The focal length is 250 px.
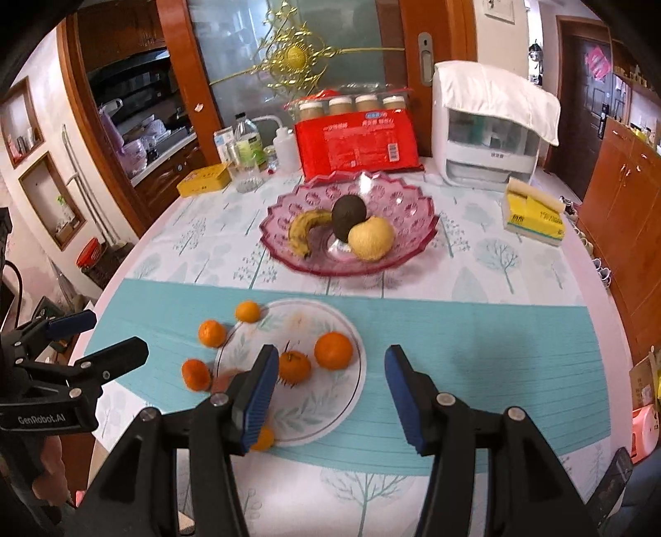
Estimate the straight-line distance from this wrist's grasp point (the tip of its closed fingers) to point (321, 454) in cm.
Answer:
18.1

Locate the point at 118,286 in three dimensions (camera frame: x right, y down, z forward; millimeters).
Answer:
(-537, 5, 469)

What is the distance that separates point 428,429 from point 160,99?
2.758 metres

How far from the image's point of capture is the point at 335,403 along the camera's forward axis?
0.878ft

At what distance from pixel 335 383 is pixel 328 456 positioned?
0.289ft

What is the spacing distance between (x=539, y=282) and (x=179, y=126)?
2.352 metres

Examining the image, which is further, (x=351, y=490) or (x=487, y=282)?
(x=487, y=282)

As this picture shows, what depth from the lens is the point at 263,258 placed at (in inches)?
17.27

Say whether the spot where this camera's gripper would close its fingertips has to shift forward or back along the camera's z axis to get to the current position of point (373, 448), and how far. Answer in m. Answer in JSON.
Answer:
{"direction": "forward", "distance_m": 0.099}

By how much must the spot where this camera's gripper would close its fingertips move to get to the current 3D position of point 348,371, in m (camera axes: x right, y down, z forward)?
(0.019, 0.068, 0.162)

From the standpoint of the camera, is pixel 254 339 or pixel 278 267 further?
pixel 278 267

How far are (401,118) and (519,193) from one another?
316mm

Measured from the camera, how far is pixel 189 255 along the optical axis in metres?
0.485

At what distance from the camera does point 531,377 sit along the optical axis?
9.25 inches

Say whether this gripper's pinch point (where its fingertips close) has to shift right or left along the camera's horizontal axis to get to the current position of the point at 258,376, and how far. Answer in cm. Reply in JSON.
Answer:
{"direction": "left", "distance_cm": 2.9}

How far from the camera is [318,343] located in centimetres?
28.8

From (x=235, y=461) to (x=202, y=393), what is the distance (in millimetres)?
106

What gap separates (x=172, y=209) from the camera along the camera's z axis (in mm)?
661

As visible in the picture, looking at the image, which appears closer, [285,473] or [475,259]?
[285,473]

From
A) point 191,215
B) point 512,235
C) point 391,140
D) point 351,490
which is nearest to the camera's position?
point 351,490

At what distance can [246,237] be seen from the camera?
0.487 m

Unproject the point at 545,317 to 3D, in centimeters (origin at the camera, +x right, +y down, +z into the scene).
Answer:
(32.7, 5.1, 28.0)

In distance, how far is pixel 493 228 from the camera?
411 millimetres

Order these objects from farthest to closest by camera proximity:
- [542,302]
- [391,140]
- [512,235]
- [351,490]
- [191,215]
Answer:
[191,215]
[391,140]
[512,235]
[542,302]
[351,490]

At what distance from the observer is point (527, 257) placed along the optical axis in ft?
1.167

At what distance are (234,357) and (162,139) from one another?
178.5 cm

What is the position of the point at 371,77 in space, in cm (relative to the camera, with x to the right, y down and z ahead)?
(11.1, -57.4, 52.2)
